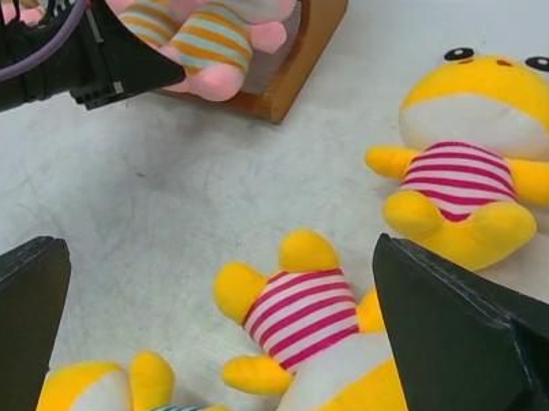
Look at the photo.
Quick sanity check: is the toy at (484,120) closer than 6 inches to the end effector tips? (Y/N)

N.

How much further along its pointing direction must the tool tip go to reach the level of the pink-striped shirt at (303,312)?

8.1 centimeters.

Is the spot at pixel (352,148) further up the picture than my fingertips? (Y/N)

Y.

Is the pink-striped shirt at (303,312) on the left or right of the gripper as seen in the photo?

Right.

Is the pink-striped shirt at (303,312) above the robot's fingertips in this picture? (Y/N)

N.

